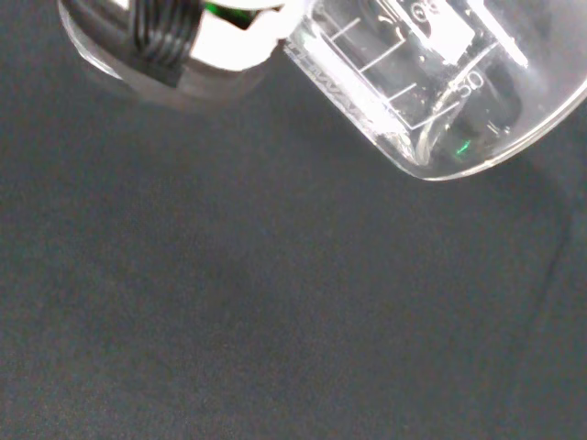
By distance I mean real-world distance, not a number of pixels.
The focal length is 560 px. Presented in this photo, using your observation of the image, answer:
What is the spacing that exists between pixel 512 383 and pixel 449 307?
5.7 centimetres

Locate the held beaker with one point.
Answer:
(431, 82)

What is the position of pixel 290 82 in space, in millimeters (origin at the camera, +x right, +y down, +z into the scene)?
(-3, -67, 270)

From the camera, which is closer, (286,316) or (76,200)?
(76,200)

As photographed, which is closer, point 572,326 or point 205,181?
point 205,181

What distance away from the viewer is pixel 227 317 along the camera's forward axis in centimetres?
24.8

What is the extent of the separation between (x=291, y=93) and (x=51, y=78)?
10.5 cm

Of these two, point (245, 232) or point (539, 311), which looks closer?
point (245, 232)

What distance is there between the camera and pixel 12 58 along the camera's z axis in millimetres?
223

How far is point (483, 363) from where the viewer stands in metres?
0.300

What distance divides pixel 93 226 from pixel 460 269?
0.610ft

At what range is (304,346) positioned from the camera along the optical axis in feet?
0.855

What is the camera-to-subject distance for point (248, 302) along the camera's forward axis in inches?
9.93

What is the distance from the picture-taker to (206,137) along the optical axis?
25.1cm

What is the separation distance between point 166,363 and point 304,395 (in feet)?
0.216

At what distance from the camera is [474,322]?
30.0 centimetres

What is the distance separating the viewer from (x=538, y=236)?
323mm

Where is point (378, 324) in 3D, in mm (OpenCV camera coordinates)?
(41, 51, 277)
